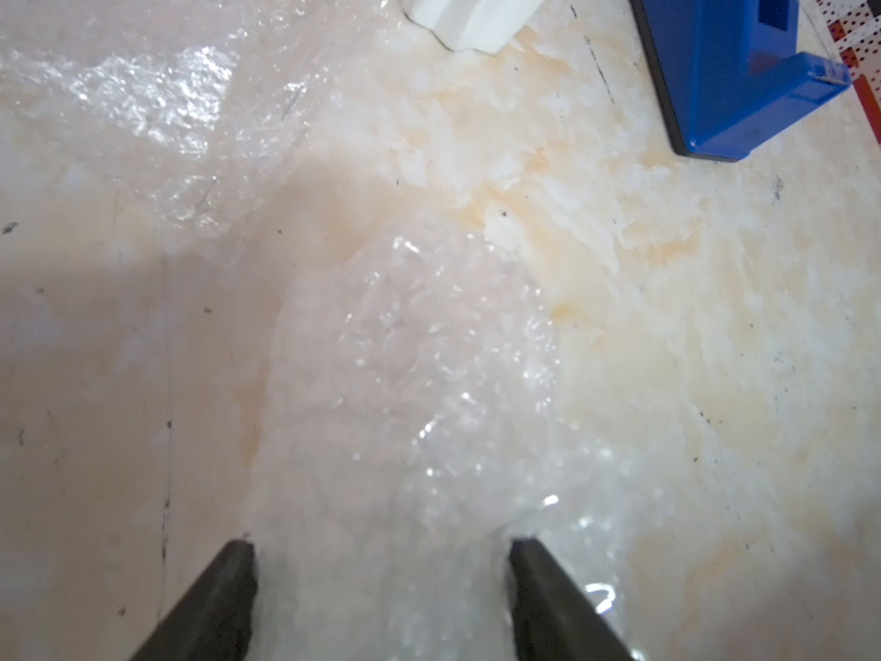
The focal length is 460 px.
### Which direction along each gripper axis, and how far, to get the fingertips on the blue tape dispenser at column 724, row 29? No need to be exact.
Right by 19 cm; up by 10 cm; forward by 22 cm

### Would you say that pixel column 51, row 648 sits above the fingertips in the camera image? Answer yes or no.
No

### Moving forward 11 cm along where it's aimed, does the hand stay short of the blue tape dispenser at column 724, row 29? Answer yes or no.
Yes

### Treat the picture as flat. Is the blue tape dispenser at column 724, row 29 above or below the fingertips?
Above

